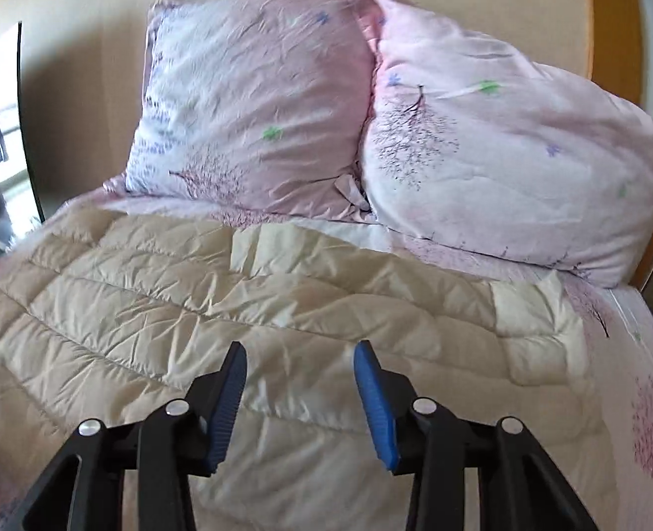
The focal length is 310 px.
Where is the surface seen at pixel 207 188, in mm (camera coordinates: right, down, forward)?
(-173, -115, 419)

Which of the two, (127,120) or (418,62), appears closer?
(418,62)

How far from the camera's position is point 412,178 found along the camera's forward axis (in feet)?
1.269

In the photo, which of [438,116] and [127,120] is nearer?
[438,116]

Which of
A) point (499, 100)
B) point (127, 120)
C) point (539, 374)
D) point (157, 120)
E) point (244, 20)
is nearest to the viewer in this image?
point (539, 374)

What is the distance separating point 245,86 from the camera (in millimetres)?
374

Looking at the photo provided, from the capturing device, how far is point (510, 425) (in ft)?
0.217

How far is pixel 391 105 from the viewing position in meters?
0.367

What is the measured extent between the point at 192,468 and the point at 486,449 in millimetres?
79

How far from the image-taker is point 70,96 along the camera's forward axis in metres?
0.469

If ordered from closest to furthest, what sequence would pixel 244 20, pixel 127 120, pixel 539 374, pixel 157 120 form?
1. pixel 539 374
2. pixel 244 20
3. pixel 157 120
4. pixel 127 120

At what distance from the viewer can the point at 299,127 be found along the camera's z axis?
0.390 metres

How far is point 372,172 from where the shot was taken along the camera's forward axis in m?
0.416

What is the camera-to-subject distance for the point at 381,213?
1.404ft

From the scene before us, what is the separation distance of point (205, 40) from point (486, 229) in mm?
501

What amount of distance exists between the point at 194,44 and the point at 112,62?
323mm

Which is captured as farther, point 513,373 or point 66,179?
point 66,179

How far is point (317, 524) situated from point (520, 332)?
218 millimetres

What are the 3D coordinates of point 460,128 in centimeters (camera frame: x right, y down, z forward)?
(17.3, -17.3, 33.4)

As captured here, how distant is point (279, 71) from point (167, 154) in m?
0.214

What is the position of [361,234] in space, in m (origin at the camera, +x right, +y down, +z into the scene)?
(0.048, -0.042, 0.415)

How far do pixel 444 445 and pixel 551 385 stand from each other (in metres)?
0.204

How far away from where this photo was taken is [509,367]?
0.198 metres
